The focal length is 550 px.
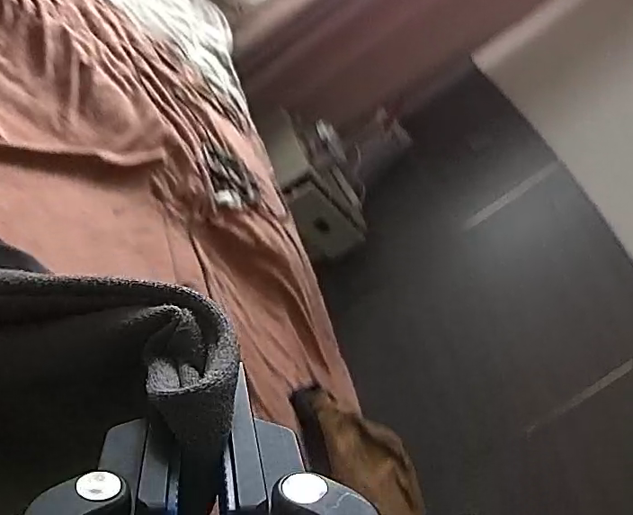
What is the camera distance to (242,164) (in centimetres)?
97.6

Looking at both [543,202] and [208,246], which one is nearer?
[208,246]

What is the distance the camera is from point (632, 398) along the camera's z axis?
138.8 cm

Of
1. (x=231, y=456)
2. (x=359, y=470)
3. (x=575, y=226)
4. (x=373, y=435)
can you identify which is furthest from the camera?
(x=575, y=226)

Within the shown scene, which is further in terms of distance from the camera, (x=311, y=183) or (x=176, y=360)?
(x=311, y=183)

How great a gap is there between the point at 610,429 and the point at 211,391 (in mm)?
1636

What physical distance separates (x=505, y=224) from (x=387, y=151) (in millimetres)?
510

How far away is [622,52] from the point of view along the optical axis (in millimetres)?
1765

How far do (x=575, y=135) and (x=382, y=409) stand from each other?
1136 mm

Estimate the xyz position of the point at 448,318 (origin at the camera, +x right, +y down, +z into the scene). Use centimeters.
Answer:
(43.2, 19.6, 176.0)

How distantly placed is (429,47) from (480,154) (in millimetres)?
425

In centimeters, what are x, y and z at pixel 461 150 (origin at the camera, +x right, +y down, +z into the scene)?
(54.3, -37.8, 196.2)

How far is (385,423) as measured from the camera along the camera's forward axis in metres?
1.724

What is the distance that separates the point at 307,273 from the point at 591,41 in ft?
5.362

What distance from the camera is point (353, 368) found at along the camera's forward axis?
184.5 cm

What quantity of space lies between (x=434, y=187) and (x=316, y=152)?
474 mm

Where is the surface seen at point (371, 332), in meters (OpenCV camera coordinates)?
(0.191, 0.252, 1.863)

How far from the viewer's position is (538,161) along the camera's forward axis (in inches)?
71.10

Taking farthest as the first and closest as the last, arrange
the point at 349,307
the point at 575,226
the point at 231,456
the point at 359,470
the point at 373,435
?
the point at 349,307 → the point at 575,226 → the point at 373,435 → the point at 359,470 → the point at 231,456

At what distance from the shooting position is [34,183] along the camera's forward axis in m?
0.504

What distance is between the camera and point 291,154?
1.748m

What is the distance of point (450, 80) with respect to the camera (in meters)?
2.073
